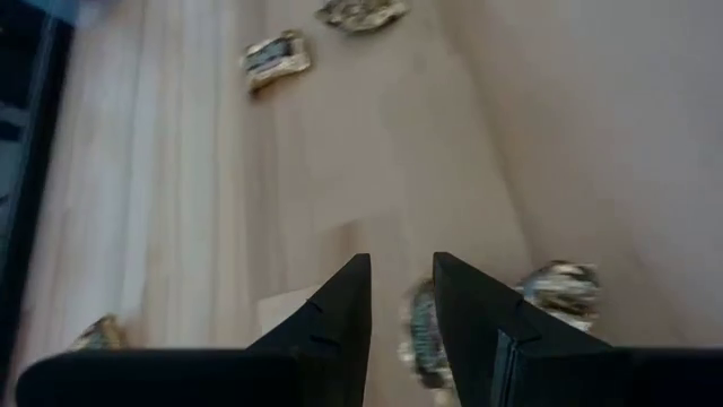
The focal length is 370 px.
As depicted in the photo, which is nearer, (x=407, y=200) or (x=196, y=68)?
(x=407, y=200)

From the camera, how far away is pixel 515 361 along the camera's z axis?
2.26 inches

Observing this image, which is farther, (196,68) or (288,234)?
(196,68)

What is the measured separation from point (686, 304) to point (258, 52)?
240mm

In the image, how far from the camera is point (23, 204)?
1.081ft

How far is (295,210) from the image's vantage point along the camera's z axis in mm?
196

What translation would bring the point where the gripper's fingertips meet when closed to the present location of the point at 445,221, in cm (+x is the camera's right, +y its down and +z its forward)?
(2.5, -1.3, 4.7)

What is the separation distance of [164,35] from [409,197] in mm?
286

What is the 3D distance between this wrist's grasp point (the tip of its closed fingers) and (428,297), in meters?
0.031

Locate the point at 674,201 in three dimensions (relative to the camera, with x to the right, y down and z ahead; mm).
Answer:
(105, -2, 122)

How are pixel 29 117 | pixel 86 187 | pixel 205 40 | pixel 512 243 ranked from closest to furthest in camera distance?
1. pixel 512 243
2. pixel 205 40
3. pixel 86 187
4. pixel 29 117

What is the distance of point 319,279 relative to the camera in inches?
7.01

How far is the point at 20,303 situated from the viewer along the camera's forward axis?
0.303 m

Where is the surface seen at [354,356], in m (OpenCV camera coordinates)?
(-0.002, 0.029, 0.071)

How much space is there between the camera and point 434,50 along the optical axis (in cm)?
18.3

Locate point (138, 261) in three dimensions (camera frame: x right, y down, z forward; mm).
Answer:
(-154, 38, 248)

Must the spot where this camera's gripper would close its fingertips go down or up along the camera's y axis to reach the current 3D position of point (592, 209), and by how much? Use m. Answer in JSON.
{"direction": "up", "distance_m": 0.018}

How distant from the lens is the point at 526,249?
0.139 meters

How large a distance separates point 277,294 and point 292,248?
0.081ft

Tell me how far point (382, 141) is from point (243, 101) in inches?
4.48

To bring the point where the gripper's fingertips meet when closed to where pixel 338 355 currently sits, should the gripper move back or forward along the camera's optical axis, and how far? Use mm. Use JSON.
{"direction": "back", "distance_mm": 53}

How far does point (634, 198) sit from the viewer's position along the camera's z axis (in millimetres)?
128

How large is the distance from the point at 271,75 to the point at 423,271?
0.499 ft

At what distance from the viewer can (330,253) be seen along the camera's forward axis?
0.179 meters

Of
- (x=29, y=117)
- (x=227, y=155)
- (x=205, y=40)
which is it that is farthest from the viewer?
(x=29, y=117)

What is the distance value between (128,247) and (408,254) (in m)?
0.211
